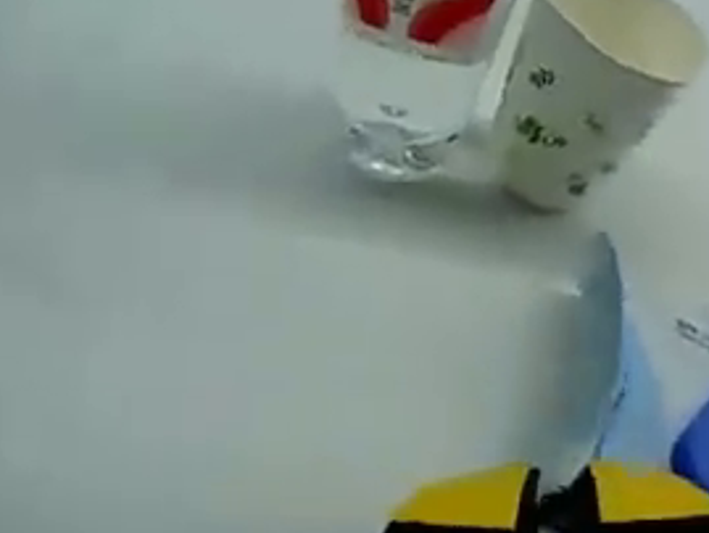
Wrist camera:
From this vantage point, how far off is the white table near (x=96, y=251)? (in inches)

7.1

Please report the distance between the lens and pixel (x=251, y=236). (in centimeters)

19.0

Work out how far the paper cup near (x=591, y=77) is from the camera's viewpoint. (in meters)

0.147

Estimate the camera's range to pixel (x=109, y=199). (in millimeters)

193

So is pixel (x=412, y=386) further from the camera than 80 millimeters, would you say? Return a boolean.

true

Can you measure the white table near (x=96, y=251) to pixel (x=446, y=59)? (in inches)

5.3

